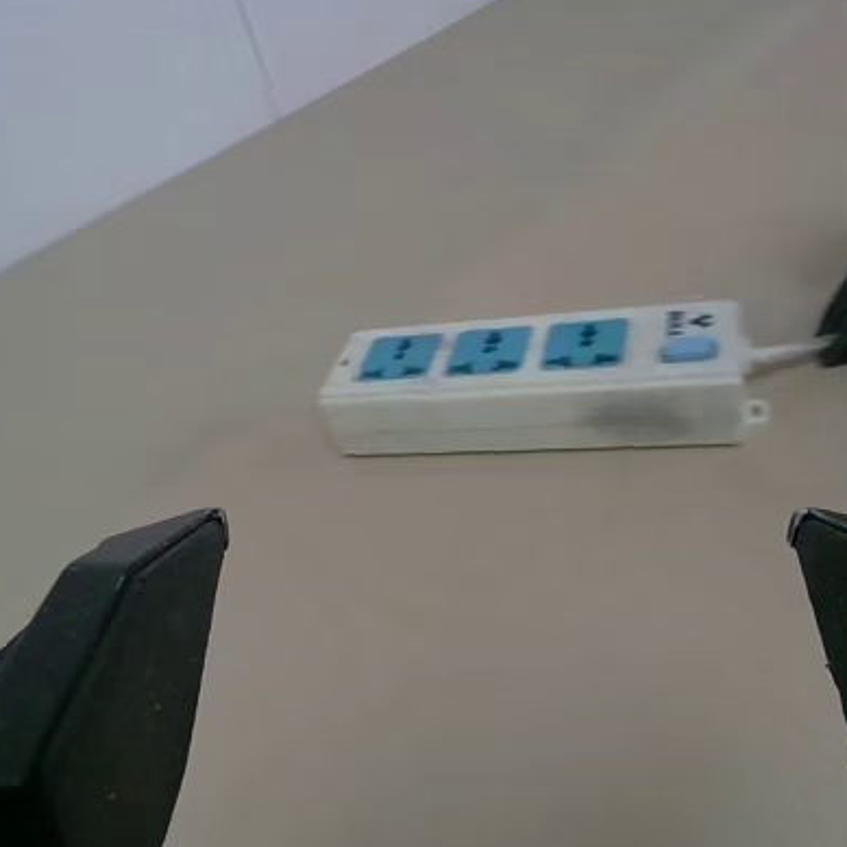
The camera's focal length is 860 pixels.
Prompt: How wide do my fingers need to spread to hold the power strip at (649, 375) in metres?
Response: 0.057 m

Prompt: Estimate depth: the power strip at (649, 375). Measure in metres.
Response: 0.313 m

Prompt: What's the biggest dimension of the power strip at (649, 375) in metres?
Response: 0.170 m

